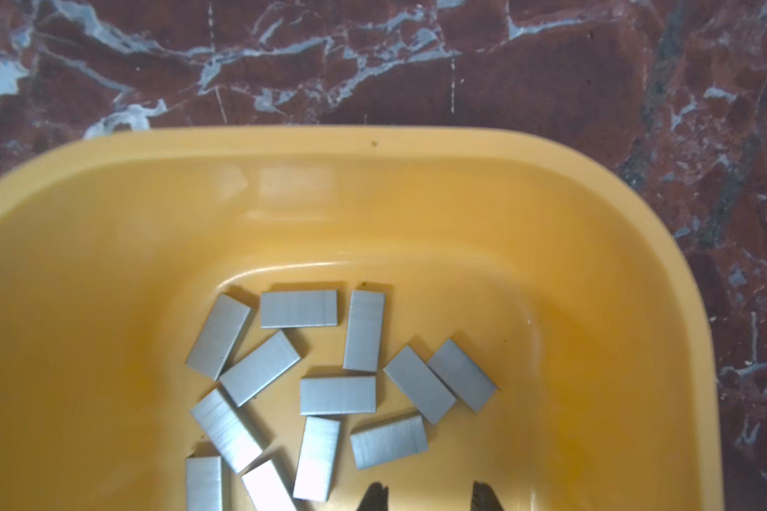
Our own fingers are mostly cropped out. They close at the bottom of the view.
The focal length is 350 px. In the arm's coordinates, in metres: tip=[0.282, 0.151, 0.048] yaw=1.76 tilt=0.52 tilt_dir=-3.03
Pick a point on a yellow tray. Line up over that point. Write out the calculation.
Yellow tray: pixel (40, 460)
Spot straight below the gripper: (417, 453)
Error right in the image: about -0.093 m
Error up in the image: about 0.014 m (measured parallel to the ground, though from here the point appears below the landing spot)
Image right, in the arm's axes = (cos(yaw), sin(yaw)) = (cos(1.76), sin(1.76)) = (-0.188, 0.982)
Image up, in the arm's axes = (-sin(yaw), cos(yaw)) = (-0.982, -0.188)
Move = error right * image right + error up * image up = -0.093 * (-0.188, 0.982) + 0.014 * (-0.982, -0.188) = (0.004, -0.094) m
Goal = tip + move = (0.282, 0.151) + (0.004, -0.094) = (0.286, 0.057) m
Distance to move = sqrt(0.004^2 + (-0.094)^2) = 0.094 m
Lined up to begin with (within 0.02 m)? 0.094 >= 0.02, so no
